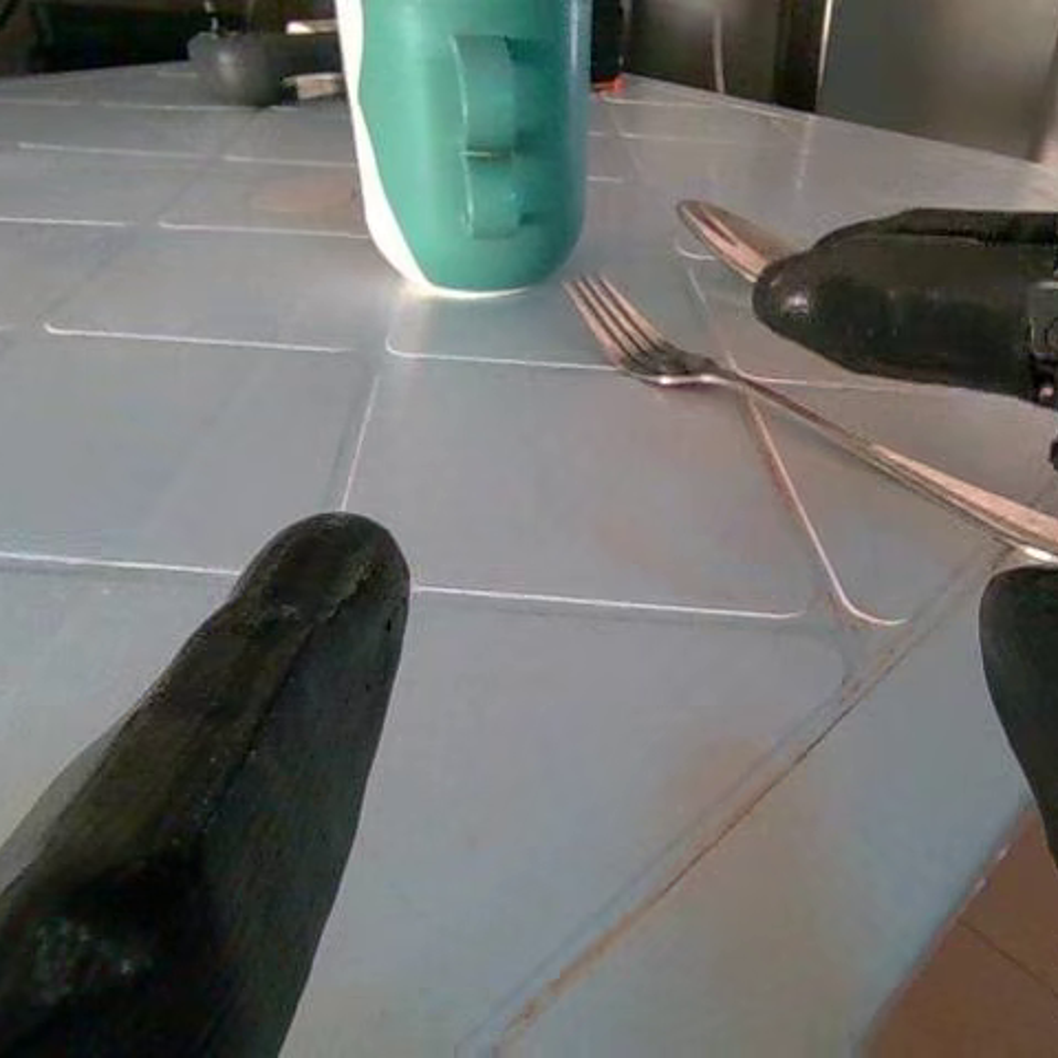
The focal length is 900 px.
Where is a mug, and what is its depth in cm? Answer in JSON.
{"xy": [466, 89], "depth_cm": 25.5}
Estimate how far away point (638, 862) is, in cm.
13.9
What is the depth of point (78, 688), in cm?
16.3
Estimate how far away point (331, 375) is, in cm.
26.5
